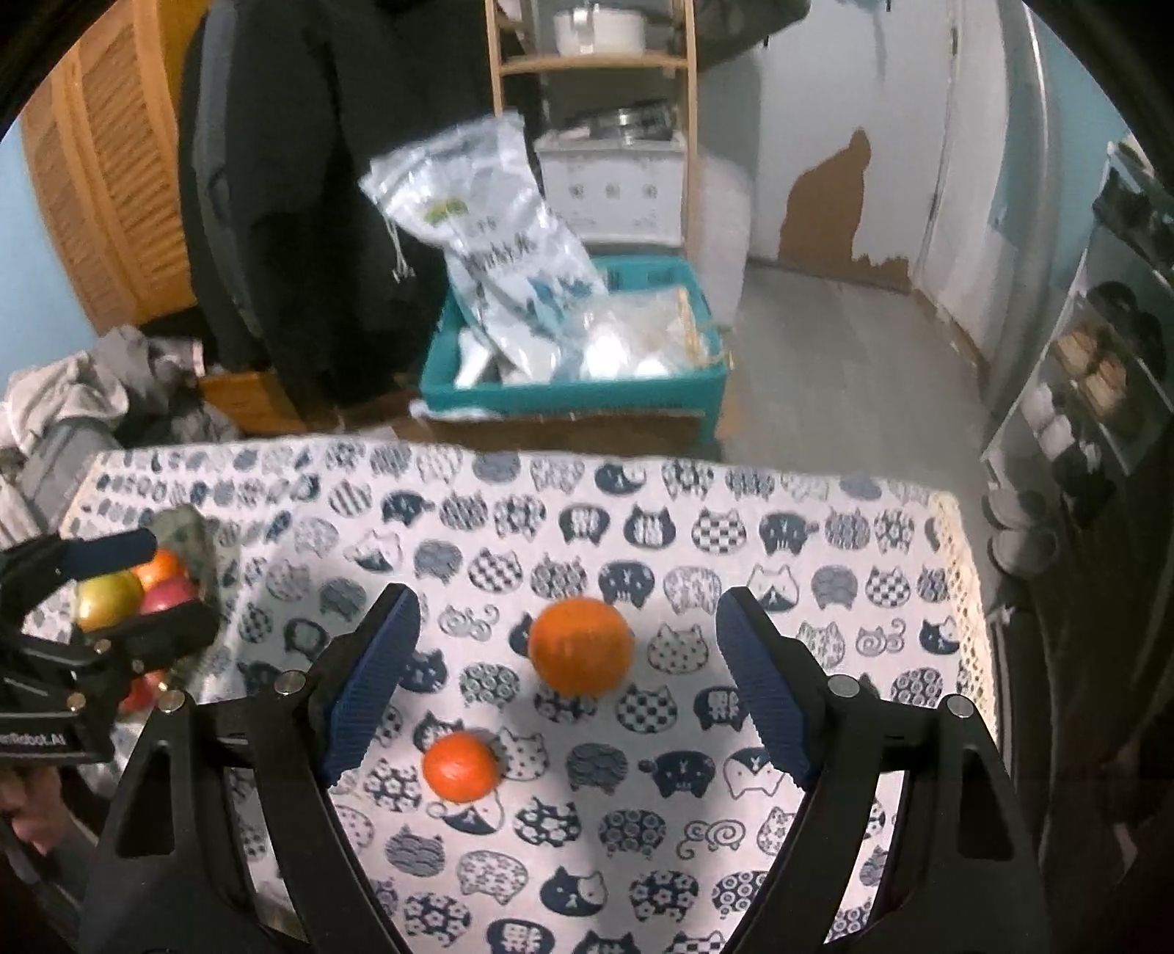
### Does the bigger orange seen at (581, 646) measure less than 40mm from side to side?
No

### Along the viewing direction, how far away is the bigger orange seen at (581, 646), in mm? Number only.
252

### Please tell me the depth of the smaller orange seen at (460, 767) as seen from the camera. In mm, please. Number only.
216

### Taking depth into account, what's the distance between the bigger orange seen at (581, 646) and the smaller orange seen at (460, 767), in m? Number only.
0.104

